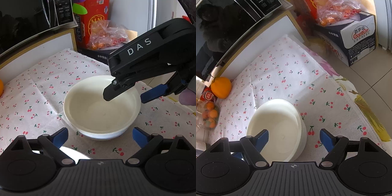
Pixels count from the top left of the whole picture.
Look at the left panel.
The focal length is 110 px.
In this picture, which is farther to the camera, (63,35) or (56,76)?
(63,35)

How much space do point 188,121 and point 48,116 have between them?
0.292m

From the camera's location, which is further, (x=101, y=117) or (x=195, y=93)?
(x=101, y=117)

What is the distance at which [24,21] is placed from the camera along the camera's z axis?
0.254 m

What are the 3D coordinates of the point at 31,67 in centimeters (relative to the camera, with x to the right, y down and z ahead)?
(-26.6, -12.6, 38.3)

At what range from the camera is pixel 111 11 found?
605 mm

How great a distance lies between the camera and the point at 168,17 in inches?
21.29

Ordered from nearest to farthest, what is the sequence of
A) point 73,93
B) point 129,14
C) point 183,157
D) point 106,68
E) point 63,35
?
1. point 183,157
2. point 73,93
3. point 106,68
4. point 63,35
5. point 129,14

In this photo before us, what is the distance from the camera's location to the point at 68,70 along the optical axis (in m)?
0.329

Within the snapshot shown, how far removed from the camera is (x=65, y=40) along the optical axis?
458 millimetres

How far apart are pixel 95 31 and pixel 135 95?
0.572m

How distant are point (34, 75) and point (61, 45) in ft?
0.679

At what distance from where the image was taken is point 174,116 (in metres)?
0.186

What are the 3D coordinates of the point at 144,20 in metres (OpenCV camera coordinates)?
(0.274, -0.467, 0.504)

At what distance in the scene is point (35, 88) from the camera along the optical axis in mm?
283

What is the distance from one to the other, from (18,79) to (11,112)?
0.533ft

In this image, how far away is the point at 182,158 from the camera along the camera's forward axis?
49mm

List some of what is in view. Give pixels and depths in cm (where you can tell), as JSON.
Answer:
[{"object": "white bowl", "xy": [101, 108], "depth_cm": 19.1}, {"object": "microwave", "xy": [18, 22]}, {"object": "cherry-print cloth", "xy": [33, 96], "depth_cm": 26.2}]
